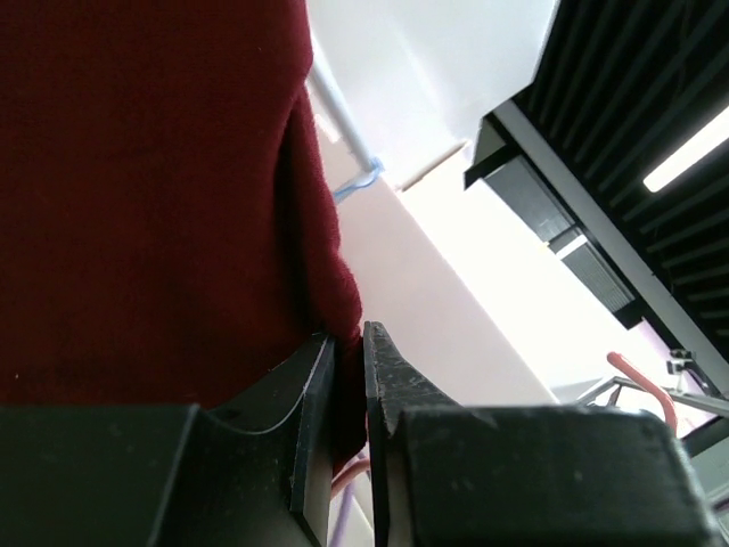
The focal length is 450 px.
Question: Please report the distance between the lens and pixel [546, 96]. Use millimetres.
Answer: approximately 3478 millimetres

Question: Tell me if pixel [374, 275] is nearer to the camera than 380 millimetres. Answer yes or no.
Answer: no

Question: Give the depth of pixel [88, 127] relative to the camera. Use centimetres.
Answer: approximately 12.7 centimetres

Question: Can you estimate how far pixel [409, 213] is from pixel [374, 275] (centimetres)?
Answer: approximately 13.4 centimetres

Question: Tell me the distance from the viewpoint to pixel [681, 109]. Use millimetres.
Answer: approximately 2373 millimetres

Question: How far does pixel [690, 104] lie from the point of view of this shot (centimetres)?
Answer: approximately 229.5 centimetres

